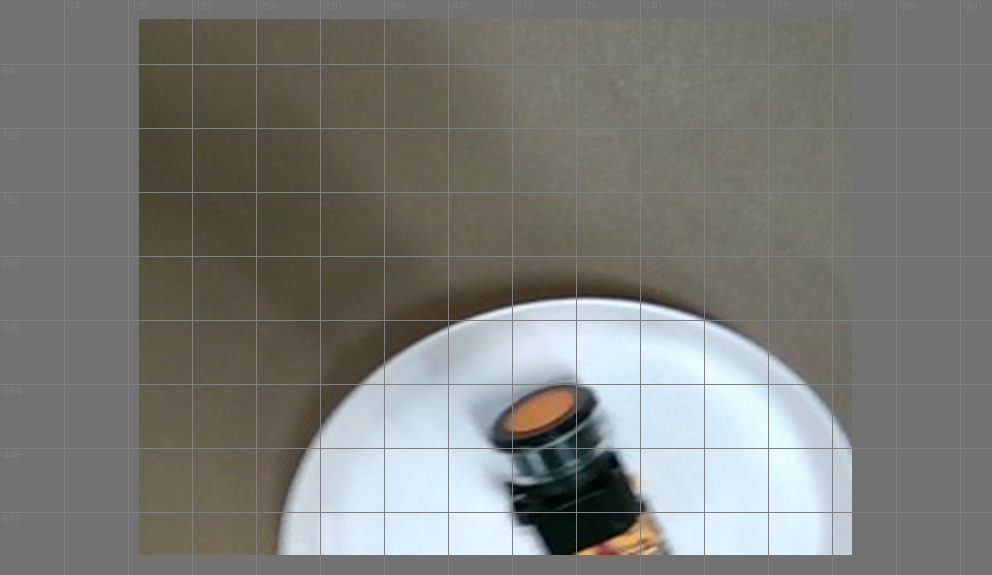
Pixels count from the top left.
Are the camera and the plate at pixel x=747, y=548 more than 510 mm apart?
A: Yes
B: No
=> B: No
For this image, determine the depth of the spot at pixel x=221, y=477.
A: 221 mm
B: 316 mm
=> B: 316 mm
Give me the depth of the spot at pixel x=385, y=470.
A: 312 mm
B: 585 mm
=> A: 312 mm
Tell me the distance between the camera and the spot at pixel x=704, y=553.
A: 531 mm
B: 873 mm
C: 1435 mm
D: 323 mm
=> D: 323 mm
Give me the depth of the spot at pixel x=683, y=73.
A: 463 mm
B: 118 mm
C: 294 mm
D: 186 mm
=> C: 294 mm
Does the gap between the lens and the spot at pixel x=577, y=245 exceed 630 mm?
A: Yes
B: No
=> B: No
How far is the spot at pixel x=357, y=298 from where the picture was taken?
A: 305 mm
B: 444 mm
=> A: 305 mm
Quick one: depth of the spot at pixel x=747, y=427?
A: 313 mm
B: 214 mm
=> A: 313 mm
